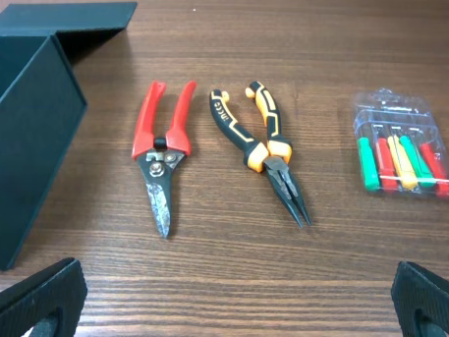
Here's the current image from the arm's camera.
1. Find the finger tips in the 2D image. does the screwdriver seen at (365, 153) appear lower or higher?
higher
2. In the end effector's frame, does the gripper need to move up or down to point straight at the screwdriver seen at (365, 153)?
down
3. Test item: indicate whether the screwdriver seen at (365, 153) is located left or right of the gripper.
right
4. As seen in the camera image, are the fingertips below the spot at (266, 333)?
no
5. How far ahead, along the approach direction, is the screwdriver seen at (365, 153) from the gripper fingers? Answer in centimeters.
18
